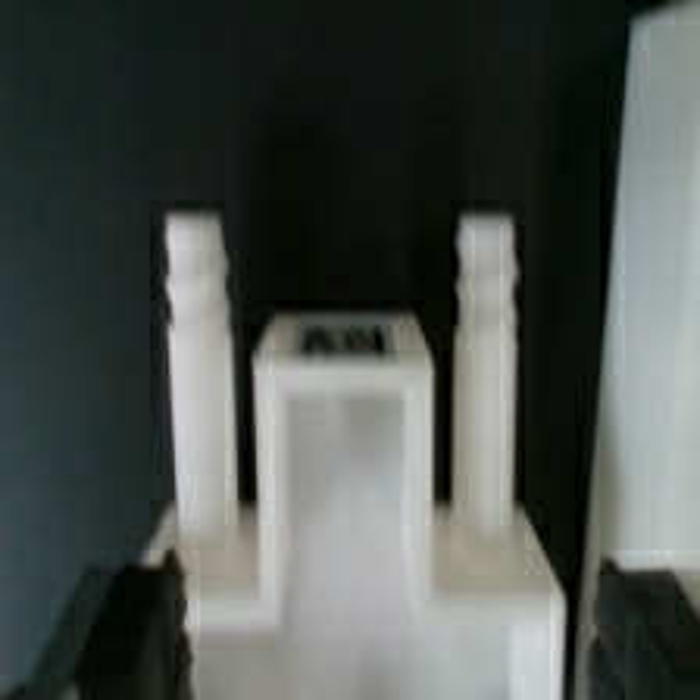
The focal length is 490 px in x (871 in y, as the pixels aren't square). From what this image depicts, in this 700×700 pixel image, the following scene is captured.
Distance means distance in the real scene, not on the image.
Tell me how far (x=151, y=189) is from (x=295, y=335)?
1.74 inches

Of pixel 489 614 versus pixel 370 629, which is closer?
pixel 489 614

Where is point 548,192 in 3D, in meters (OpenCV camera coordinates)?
(0.051, -0.023, 0.132)

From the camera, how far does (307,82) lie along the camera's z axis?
128mm

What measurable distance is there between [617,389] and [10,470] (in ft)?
0.552

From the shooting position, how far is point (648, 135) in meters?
0.126

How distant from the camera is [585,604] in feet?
0.475

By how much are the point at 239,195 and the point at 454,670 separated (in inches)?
3.87

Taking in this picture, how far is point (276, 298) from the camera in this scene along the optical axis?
0.440ft

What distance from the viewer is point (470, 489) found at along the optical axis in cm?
13.3

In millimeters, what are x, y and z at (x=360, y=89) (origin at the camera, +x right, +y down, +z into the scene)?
(2, -37, 128)

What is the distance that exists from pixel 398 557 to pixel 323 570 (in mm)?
22

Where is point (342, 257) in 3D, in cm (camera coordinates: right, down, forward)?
(-0.3, -1.3, 13.3)

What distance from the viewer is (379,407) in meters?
0.137

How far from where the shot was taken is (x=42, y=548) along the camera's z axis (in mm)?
142

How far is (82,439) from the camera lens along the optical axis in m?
0.138

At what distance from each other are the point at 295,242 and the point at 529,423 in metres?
0.071

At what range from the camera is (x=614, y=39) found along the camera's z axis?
12.7 cm
